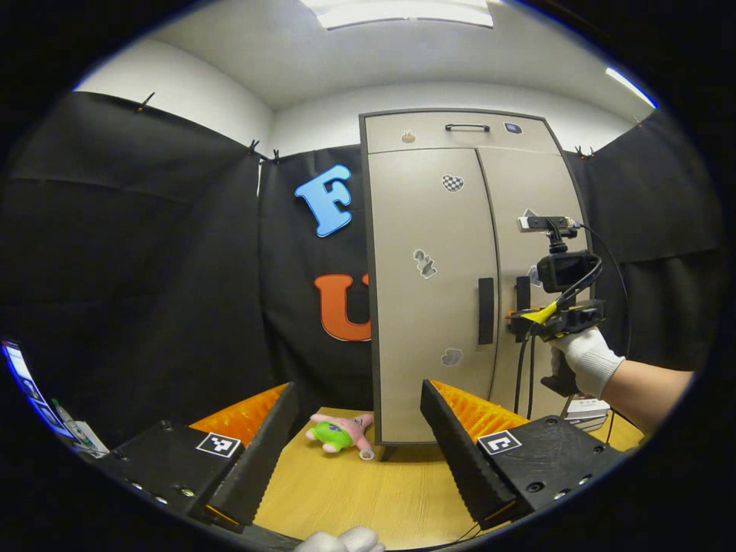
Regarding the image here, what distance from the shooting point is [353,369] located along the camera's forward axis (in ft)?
3.192

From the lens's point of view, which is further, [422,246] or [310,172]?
[310,172]

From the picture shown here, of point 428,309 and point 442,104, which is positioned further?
point 442,104

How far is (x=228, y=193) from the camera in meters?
0.863

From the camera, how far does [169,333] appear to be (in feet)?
1.902

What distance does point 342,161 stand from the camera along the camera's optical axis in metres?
0.987

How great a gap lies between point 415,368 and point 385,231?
1.062ft

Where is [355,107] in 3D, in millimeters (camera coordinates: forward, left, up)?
(1345, 82, 1346)

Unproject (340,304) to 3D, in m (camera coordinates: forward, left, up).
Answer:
(0.974, 0.109, -0.131)

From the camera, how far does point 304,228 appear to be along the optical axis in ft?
3.279

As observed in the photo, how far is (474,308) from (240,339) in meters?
0.852

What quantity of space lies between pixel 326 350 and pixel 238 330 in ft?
1.244

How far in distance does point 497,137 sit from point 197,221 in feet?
3.245

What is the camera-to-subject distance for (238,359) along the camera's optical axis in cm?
82.5

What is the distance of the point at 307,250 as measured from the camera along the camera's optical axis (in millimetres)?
996

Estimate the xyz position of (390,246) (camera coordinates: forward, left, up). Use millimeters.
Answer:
(479, -45, 66)

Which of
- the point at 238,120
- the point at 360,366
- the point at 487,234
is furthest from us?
the point at 238,120

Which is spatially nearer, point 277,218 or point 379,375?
point 379,375

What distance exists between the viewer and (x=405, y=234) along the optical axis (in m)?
0.476

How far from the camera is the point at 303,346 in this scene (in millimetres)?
991

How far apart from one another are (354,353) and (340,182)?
2.692 ft

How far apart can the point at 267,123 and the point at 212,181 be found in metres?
1.229

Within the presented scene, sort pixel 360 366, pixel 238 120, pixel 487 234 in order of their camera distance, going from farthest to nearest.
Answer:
pixel 238 120
pixel 360 366
pixel 487 234
